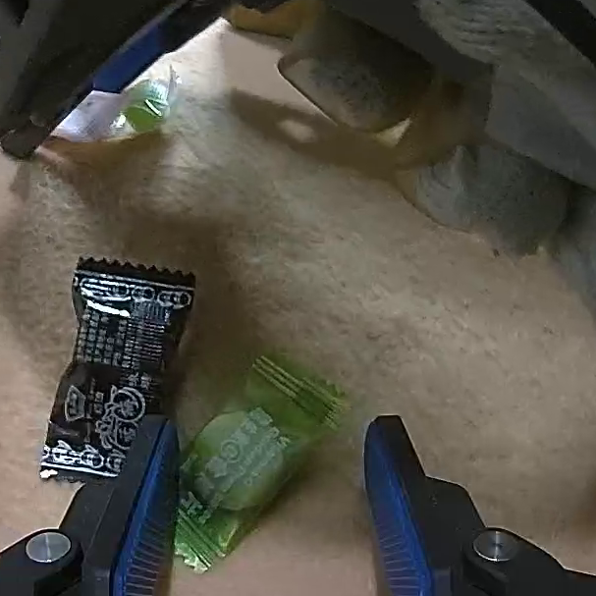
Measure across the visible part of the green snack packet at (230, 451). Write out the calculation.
Real size ≈ 2.1 cm
Opposite edges: (202, 429), (280, 489)
Apparent size = √((280 - 202)² + (489 - 429)²) = 98 px
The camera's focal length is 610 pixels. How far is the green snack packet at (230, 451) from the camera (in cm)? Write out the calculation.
Distance = focal length · real size / apparent size = 610 · 2.1 / 98 = 13.1 cm
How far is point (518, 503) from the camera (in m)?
0.130
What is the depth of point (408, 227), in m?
0.182
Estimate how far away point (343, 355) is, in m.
0.151
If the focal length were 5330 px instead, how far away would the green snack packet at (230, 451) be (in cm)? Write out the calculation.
Distance = focal length · real size / apparent size = 5330 · 2.1 / 98 = 114.2 cm
